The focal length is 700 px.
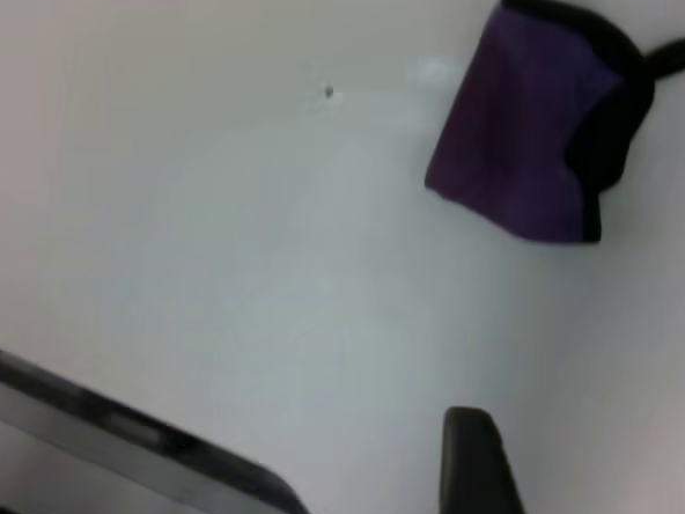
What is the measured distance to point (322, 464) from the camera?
0.453 m

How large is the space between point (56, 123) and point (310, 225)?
6.44 inches

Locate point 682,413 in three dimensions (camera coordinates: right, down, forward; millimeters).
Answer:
(200, 93, 422)

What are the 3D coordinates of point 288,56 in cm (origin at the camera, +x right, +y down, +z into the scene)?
(-3.0, -11.3, 39.9)

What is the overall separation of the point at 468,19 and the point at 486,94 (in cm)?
4.4

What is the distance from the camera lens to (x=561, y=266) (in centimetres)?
41.0

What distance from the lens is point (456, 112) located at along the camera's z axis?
0.385m

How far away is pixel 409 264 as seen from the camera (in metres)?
0.418

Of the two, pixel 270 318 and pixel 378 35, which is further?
pixel 270 318

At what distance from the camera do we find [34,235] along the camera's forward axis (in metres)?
0.438

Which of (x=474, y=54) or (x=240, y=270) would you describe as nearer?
(x=474, y=54)

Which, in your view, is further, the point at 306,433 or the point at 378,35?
the point at 306,433

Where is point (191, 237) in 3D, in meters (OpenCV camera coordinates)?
(-0.092, -0.012, 0.428)

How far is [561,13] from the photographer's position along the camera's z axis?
0.370 m

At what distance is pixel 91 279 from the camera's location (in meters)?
0.440

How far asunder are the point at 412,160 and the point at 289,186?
0.073 metres

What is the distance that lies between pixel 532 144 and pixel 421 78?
7.2cm

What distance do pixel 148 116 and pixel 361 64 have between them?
0.128 metres

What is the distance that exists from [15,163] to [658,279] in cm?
38.5

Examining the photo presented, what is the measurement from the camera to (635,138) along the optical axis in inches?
15.39

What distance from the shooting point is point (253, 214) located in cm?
42.0
